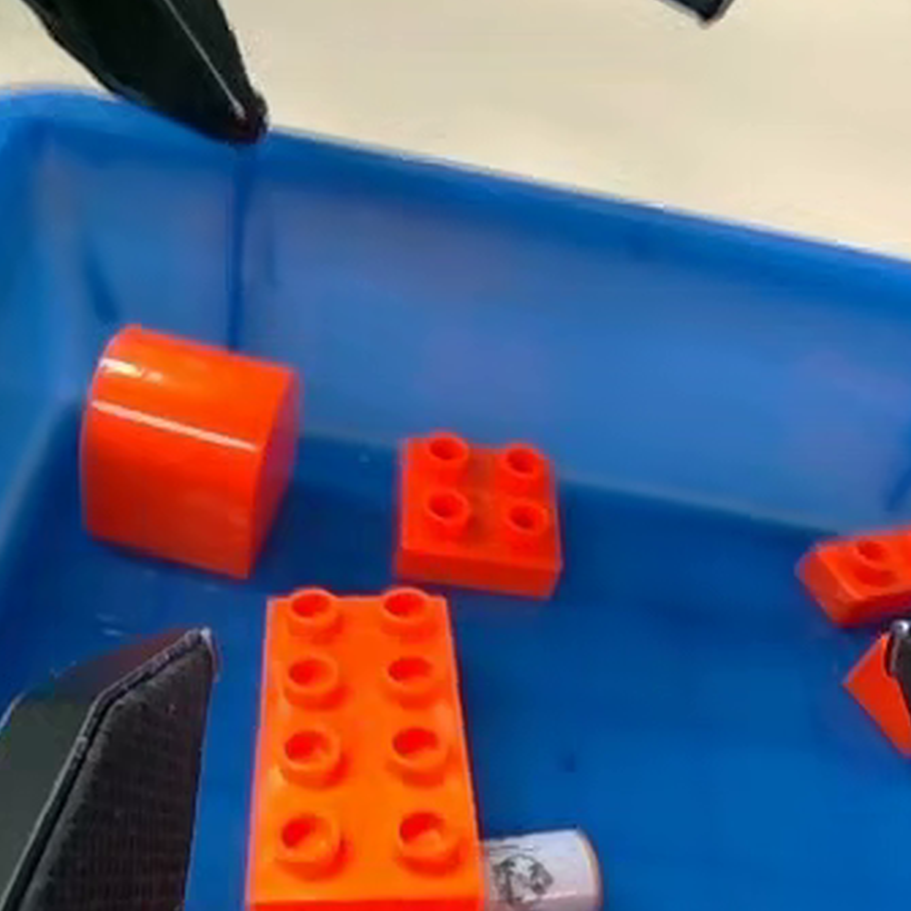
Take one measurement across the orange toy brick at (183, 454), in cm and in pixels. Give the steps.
Actual span ≈ 3.7 cm
Edges: (156, 556), (212, 348)
Span in the image = √((212 − 156)² + (556 − 348)²) = 215 px
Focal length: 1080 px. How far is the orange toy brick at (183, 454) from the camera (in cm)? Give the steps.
Distance from the camera = focal length × actual span ÷ span in the image = 1080 × 3.7 ÷ 215 = 18.6 cm
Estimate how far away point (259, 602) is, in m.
0.190
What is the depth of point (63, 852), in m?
0.064
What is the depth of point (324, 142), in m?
0.186
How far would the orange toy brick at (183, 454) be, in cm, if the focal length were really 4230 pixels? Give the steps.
Distance from the camera = focal length × actual span ÷ span in the image = 4230 × 3.7 ÷ 215 = 72.8 cm
